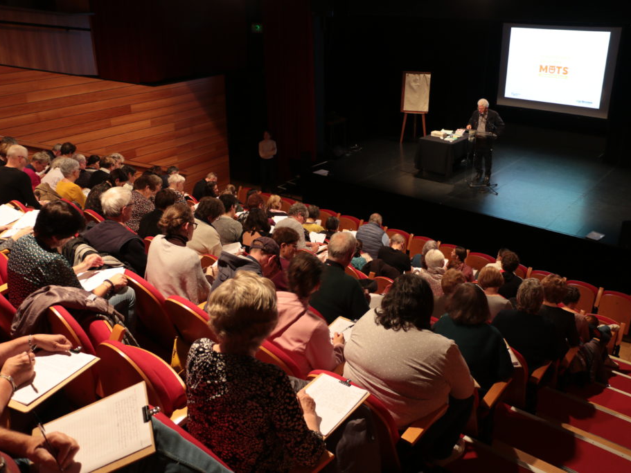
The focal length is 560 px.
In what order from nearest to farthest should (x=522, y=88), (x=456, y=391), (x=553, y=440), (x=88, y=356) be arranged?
1. (x=88, y=356)
2. (x=456, y=391)
3. (x=553, y=440)
4. (x=522, y=88)

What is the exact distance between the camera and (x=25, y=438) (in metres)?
1.40

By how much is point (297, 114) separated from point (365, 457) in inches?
368

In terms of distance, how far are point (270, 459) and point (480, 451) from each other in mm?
1508

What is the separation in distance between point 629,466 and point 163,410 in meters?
2.47

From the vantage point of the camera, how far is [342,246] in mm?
3388

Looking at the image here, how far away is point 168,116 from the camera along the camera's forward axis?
30.6 ft

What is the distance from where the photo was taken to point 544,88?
9.99m

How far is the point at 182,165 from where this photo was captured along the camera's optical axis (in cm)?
969

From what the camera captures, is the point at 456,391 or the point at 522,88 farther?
the point at 522,88

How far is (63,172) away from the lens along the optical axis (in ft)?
17.5

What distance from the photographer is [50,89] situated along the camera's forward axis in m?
8.04

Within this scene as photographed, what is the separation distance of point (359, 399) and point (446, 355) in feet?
1.45

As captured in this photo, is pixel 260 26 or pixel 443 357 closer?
pixel 443 357

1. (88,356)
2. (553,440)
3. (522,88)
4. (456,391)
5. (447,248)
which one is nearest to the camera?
(88,356)

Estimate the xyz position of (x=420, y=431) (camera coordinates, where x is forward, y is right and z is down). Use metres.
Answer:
(2.26, 0.42, 0.78)

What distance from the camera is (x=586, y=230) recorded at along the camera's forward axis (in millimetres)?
7235

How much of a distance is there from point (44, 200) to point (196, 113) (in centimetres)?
494

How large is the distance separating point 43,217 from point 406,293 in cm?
163

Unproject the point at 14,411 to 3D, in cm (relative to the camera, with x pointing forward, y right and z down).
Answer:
(198, -108, 63)

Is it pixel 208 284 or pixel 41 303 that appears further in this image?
pixel 208 284

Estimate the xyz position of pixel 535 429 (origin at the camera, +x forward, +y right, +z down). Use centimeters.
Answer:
(326, 126, 111)

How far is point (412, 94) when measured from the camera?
449 inches
